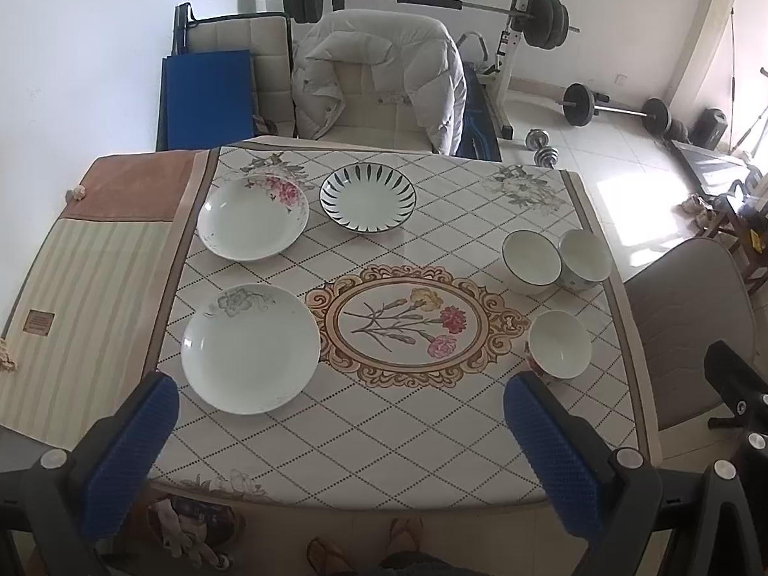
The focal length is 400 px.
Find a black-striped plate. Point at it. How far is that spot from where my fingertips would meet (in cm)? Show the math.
Where the fingertips would meet: at (338, 362), depth ≈ 13.1 cm
Black-striped plate: at (363, 196), depth ≈ 77.1 cm
Forward = object depth − fingertip depth = 77.1 − 13.1 = 64.0 cm
Right of the fingertips ≈ 4.8 cm
Down from the fingertips ≈ -15.8 cm
Total distance = √(forward² + right² + down²) = √(64.0² + 4.8² + (-15.8)²) = 66.1 cm
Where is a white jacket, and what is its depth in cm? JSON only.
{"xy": [410, 53], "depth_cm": 114.3}
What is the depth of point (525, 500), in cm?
44.1
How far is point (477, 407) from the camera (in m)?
0.53
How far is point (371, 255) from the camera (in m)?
0.69
